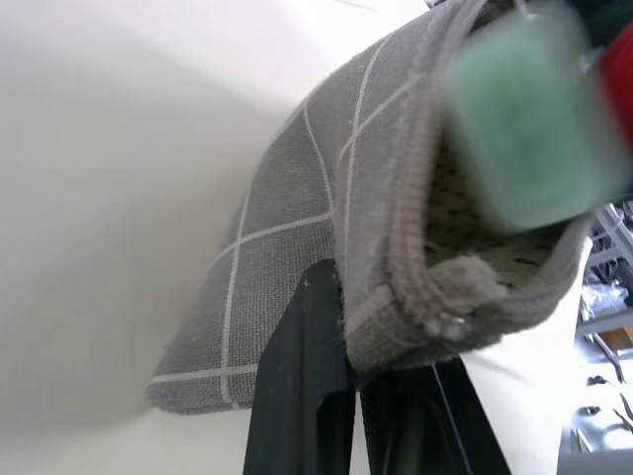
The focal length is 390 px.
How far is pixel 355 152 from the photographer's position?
0.271ft

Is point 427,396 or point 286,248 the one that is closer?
point 427,396

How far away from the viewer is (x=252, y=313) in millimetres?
102

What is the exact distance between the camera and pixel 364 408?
0.224 ft

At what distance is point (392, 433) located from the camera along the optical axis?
0.204 feet

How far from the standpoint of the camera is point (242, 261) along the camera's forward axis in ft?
0.396

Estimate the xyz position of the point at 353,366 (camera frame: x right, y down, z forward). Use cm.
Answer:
(0.6, 2.0, 6.2)

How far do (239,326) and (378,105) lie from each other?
6.4 centimetres

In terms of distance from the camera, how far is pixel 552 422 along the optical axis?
1.026ft

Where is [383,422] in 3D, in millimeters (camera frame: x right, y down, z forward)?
(11, 30, 64)

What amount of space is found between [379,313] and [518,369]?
1.048ft

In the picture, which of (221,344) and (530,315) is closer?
(530,315)

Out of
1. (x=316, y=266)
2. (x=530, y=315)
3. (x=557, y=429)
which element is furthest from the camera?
(x=557, y=429)

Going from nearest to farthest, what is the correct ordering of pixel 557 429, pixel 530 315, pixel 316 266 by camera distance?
pixel 530 315 < pixel 316 266 < pixel 557 429

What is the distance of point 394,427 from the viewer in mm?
62

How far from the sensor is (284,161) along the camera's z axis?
0.459 feet

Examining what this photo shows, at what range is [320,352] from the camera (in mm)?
62

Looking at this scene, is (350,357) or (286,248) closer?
(350,357)

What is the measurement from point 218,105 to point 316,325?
0.701 ft

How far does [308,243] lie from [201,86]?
18.2 centimetres

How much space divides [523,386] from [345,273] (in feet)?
1.027

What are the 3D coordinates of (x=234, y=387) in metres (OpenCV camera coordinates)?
(-0.019, 0.036, 0.093)

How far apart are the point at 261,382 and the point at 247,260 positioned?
59 millimetres
